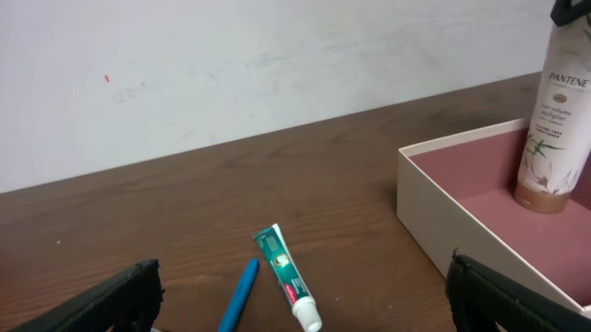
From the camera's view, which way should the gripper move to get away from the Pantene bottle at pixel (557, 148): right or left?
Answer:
Left.
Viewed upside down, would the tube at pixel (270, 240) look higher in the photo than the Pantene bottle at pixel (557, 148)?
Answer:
Yes.
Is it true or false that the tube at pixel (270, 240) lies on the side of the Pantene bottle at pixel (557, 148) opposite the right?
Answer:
True.
